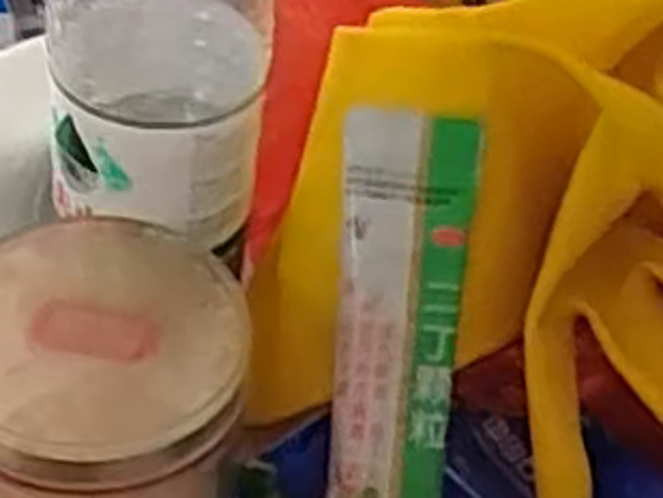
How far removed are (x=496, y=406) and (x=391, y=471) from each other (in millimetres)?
48

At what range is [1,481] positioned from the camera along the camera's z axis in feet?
1.12

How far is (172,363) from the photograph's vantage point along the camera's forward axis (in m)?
0.35

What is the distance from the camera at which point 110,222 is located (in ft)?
1.26

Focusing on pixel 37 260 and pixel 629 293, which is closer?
pixel 37 260

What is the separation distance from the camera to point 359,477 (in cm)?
38.8

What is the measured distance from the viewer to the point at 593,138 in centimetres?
40.2

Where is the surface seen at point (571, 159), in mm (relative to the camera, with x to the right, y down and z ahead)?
(73, -27, 408)

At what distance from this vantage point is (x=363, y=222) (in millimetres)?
392

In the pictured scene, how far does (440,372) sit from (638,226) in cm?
8.5

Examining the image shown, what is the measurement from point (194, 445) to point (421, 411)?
7.9 centimetres

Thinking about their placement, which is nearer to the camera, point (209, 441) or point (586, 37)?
point (209, 441)

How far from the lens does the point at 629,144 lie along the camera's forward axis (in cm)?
40.4

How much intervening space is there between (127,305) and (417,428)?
94mm

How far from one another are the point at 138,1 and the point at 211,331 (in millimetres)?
113

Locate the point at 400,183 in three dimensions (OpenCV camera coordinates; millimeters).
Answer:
(21, -20, 398)

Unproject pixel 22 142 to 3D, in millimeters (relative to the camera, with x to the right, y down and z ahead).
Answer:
(-97, -33, 415)

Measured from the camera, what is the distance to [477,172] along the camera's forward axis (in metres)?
0.40

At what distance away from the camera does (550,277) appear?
1.319 feet

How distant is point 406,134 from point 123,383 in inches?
4.65
